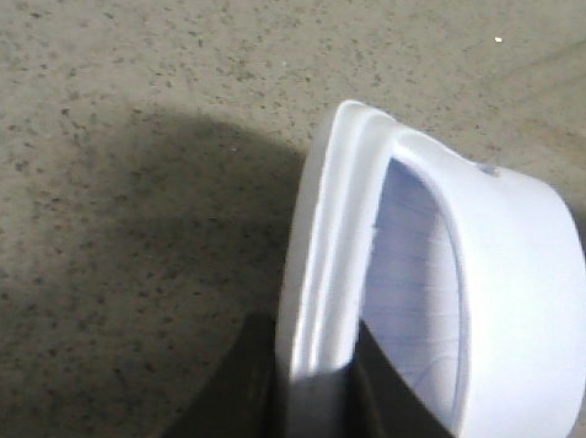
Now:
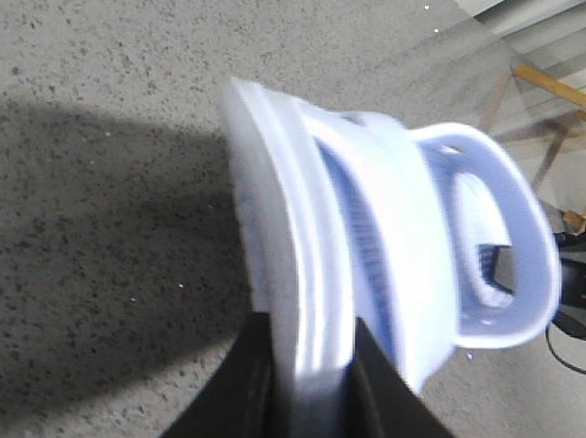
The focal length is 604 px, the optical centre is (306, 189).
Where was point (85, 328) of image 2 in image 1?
hidden
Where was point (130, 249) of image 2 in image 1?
hidden
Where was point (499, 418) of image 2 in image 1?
out of view
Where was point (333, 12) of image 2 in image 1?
[524, 7]
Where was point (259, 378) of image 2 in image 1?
on the gripper
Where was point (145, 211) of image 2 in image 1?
hidden
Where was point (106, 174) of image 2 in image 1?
hidden
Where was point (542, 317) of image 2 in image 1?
out of view
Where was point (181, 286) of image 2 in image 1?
hidden
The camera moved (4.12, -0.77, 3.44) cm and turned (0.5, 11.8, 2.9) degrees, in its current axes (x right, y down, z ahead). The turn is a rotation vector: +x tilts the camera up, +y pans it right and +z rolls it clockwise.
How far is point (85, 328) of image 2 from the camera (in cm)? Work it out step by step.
Same point in image 1: hidden, so can't triangulate
Estimated depth ≈ 21.3 cm
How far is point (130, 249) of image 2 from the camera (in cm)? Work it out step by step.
Same point in image 1: hidden, so can't triangulate
Estimated depth ≈ 23.9 cm
